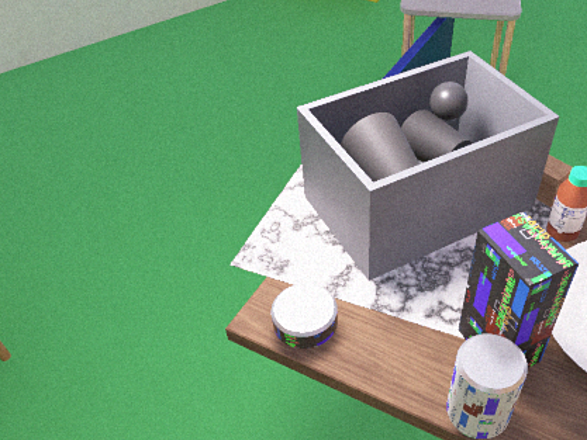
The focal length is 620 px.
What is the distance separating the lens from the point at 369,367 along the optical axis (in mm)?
760

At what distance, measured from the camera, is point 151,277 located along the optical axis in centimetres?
203.6

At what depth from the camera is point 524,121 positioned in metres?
0.871

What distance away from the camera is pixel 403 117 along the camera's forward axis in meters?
0.960

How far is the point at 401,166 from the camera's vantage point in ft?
2.649

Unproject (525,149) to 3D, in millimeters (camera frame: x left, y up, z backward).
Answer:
(-320, 98, -830)

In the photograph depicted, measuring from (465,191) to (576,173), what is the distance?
155mm

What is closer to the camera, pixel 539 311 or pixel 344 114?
pixel 539 311

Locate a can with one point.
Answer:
[304, 315]

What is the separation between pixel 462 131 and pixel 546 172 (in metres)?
0.172

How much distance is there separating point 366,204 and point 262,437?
104.3 centimetres

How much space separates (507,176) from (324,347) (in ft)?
1.154

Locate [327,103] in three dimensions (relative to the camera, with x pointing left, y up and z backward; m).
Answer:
(-0.048, 0.164, -0.876)

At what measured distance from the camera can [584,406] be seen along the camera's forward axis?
27.36 inches

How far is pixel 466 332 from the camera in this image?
763 mm

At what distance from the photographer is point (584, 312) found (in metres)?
0.784
